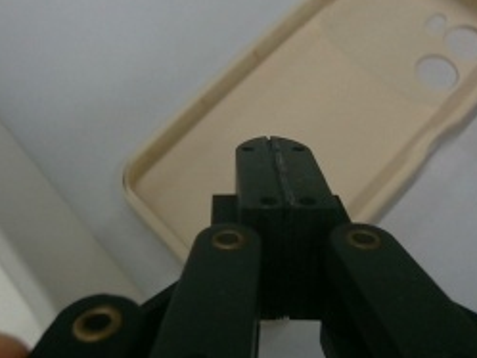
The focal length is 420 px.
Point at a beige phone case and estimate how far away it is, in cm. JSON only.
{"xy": [374, 69], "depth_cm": 18.2}
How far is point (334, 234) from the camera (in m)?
0.07
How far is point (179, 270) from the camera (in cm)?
15.5
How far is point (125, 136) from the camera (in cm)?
17.9
